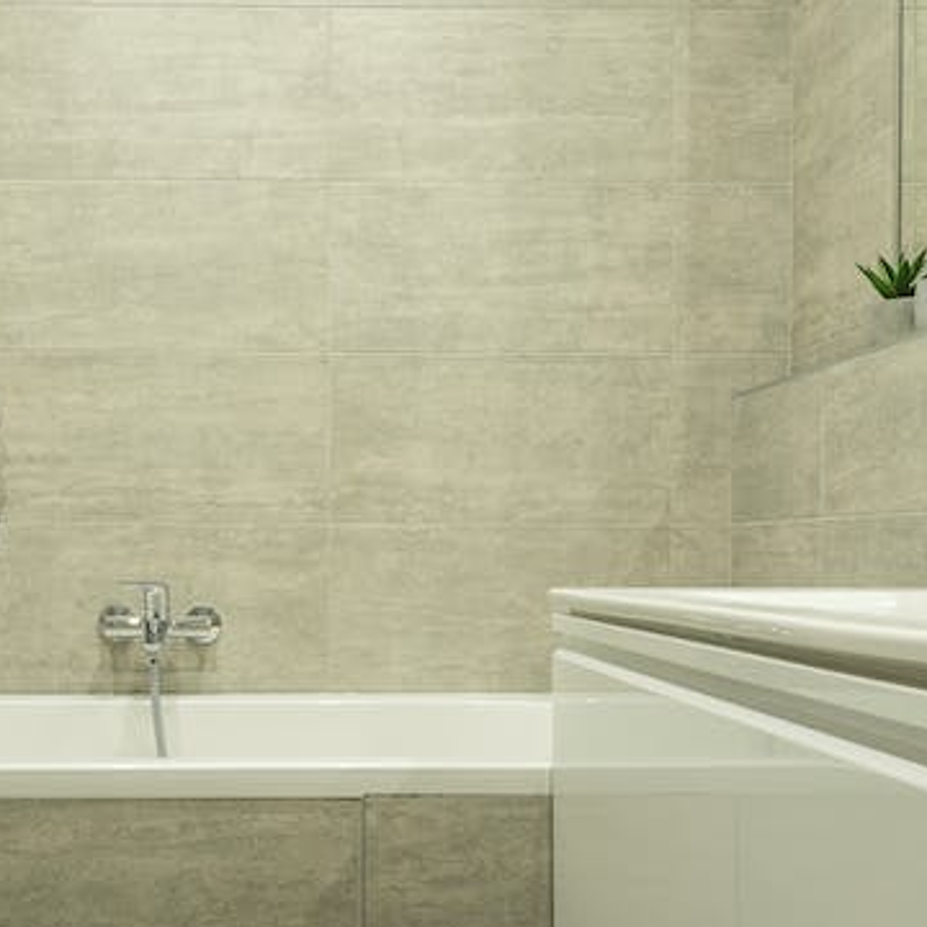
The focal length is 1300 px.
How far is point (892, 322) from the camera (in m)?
1.981
